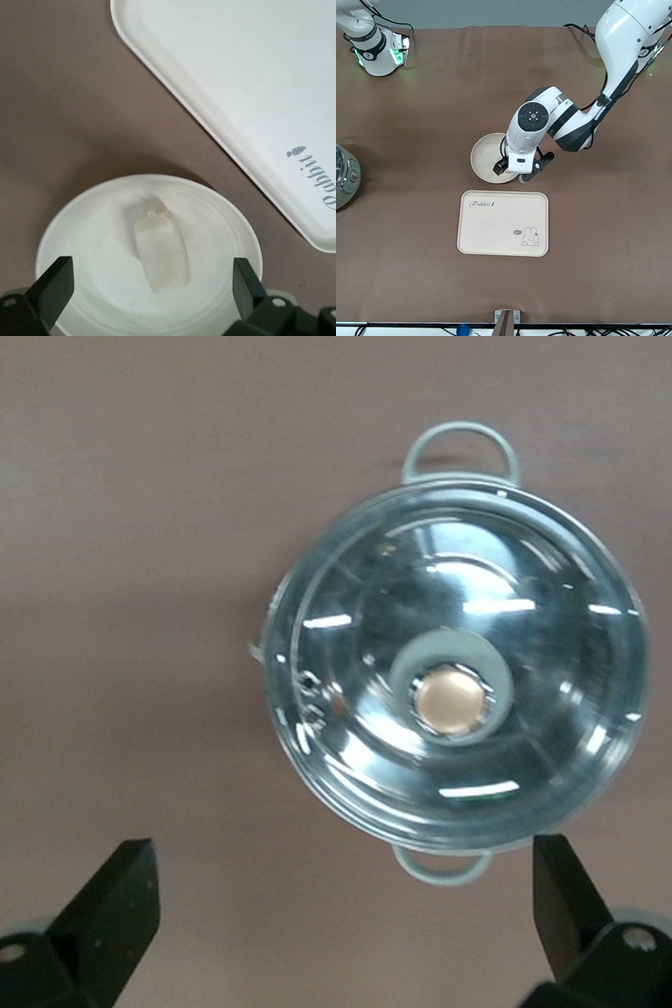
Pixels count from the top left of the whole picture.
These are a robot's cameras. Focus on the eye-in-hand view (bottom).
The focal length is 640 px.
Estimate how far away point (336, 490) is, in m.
0.52
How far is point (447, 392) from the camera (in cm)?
50.2
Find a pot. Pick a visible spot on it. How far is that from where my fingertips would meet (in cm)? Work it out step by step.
Where the fingertips would meet: at (345, 846), depth ≈ 16.4 cm
Pot: at (455, 687), depth ≈ 35.2 cm
Forward = object depth − fingertip depth = 35.2 − 16.4 = 18.8 cm
Right of the fingertips ≈ 4.8 cm
Down from the fingertips ≈ -2.0 cm
Distance = √(forward² + right² + down²) = √(18.8² + 4.8² + (-2.0)²) = 19.5 cm
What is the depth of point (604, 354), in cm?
48.6
